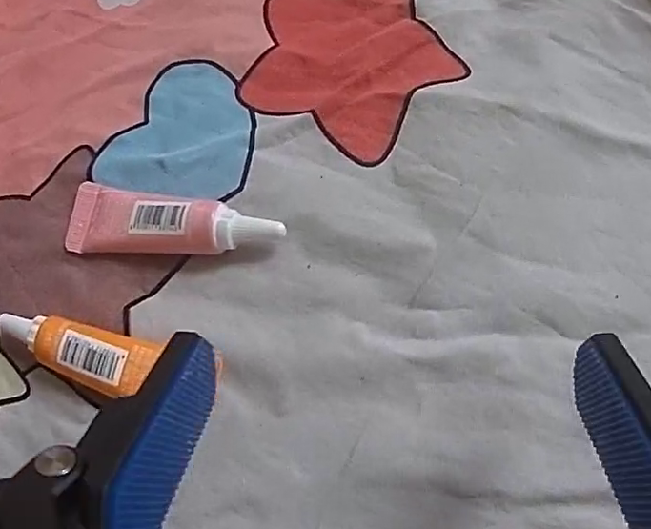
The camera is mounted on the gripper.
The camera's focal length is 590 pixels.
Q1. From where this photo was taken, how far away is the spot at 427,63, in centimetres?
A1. about 18.7 cm

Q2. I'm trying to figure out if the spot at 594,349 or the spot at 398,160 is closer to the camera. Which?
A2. the spot at 594,349

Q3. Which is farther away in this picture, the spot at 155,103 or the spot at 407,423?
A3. the spot at 155,103

